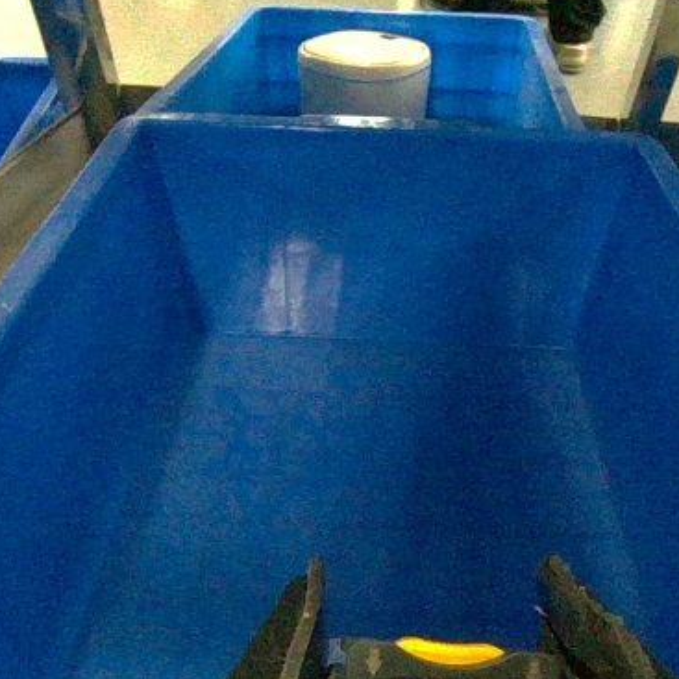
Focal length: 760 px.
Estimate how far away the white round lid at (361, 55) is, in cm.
81.3
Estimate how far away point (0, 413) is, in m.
0.315
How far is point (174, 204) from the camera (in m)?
0.534
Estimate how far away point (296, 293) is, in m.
0.578
